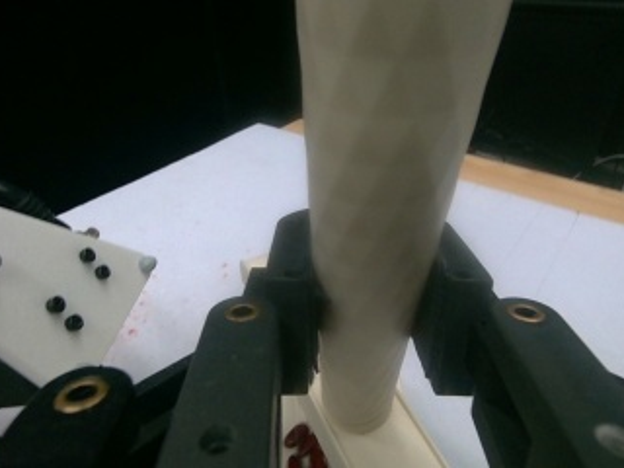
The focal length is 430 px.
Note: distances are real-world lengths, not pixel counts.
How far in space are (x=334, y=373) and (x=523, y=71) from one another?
1.848 meters

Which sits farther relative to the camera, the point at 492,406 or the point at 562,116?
the point at 562,116

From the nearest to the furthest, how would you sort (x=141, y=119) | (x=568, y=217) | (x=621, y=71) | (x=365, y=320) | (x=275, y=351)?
(x=275, y=351) → (x=365, y=320) → (x=568, y=217) → (x=141, y=119) → (x=621, y=71)

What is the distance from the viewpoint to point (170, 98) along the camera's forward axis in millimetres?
1169

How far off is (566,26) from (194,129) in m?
1.299

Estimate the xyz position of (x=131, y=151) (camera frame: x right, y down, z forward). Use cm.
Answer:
(-47.3, -21.8, 112.5)

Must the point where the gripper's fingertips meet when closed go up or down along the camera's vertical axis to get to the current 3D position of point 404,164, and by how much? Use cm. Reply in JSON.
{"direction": "up", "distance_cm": 1.6}

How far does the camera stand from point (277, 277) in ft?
0.256

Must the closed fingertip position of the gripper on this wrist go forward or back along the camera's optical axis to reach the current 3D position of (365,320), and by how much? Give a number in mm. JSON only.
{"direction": "back", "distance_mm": 27}

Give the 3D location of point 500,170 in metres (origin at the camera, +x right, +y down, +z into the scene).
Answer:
(0.211, -0.071, 0.468)

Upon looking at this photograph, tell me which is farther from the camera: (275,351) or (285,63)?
(285,63)

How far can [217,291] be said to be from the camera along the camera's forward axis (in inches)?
12.20

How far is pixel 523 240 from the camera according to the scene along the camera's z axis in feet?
1.105

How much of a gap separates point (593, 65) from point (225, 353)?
1747mm

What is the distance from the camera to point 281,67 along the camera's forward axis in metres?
1.458

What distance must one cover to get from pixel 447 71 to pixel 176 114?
125.4 centimetres

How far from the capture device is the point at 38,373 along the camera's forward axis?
0.104 meters

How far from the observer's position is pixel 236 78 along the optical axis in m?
1.328

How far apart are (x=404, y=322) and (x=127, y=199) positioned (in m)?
0.400

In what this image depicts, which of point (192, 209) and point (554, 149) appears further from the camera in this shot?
point (554, 149)

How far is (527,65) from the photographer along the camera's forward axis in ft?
5.230

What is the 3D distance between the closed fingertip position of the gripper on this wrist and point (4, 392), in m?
0.103

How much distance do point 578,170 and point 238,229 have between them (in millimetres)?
1651

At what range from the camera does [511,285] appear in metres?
0.295

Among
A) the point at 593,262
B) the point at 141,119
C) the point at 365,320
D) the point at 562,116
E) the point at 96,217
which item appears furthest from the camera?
the point at 562,116

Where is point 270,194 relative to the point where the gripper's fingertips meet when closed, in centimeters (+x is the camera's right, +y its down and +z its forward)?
(-5.3, -4.6, 31.0)

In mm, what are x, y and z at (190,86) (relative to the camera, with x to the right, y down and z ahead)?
(-343, -416, 1205)
